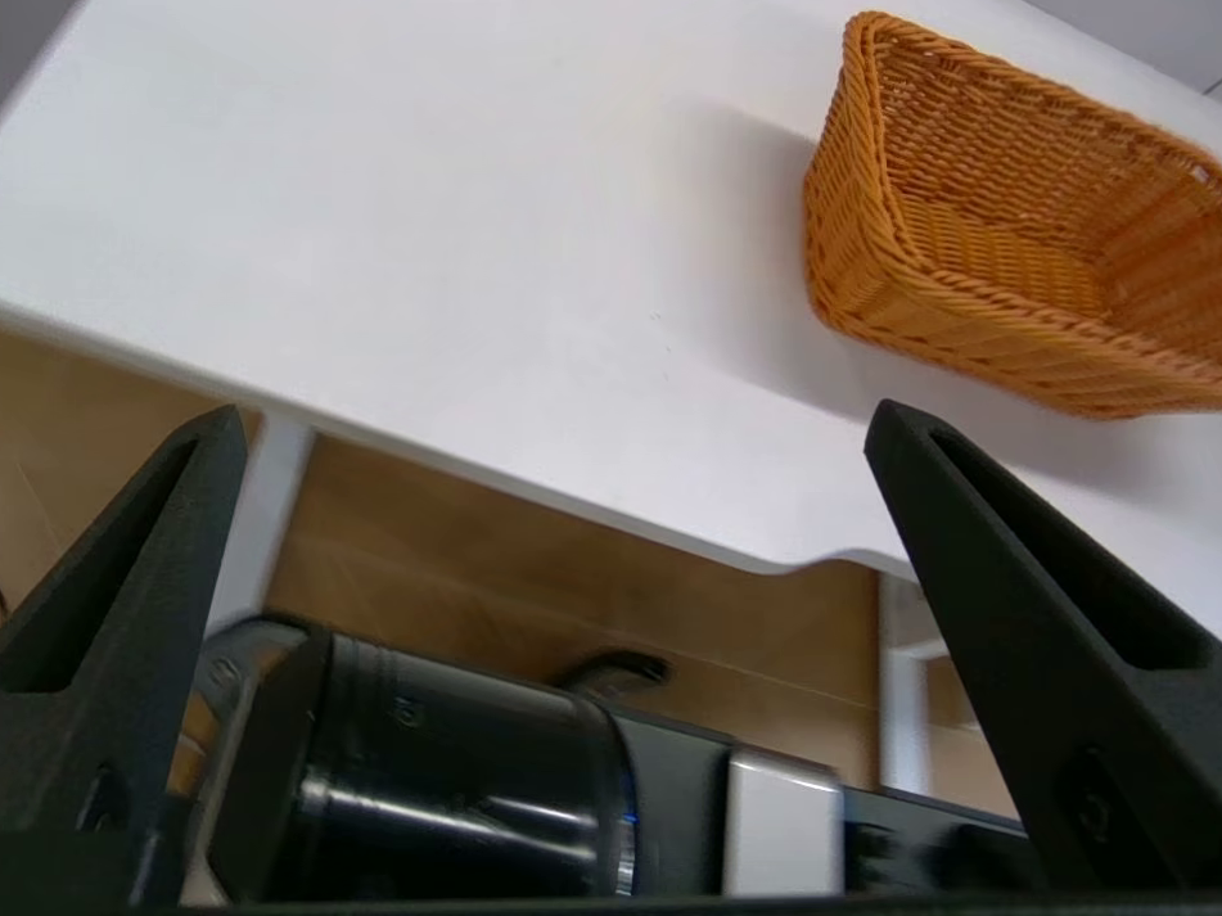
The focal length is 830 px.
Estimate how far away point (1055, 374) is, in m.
0.447
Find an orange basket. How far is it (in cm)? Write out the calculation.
Location: (1041, 249)
Edges: (1021, 393), (1120, 112)
Span in pixels = sqrt((1120 - 1021)^2 + (393 - 112)^2) = 298 px
True span: about 17.8 cm
Depth = focal length * true span / span in pixels = 830 * 17.8 / 298 = 49.6 cm
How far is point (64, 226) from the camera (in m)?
0.342
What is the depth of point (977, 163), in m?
0.507
